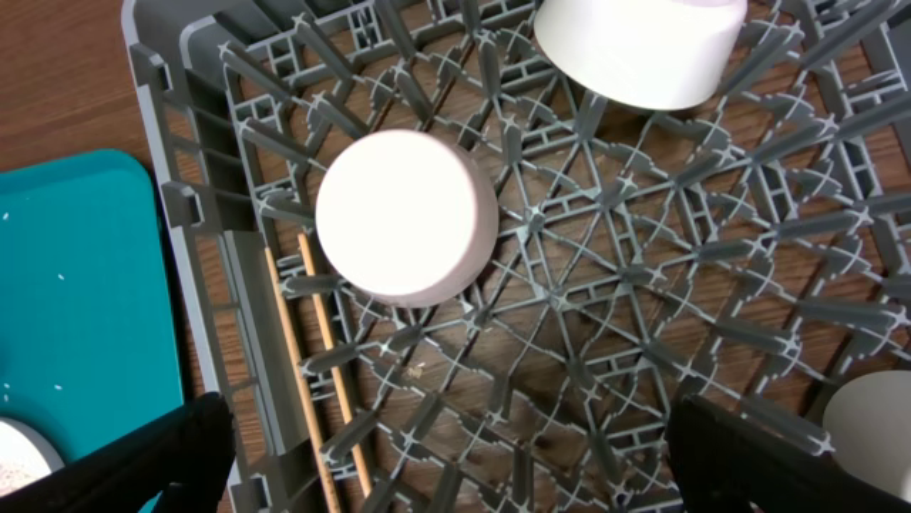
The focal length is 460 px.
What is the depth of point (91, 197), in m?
0.410
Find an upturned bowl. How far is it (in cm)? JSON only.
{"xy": [406, 214], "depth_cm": 26.7}
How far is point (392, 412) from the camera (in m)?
0.352
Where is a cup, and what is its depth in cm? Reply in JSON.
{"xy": [641, 50], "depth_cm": 23.9}
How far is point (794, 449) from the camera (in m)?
0.070
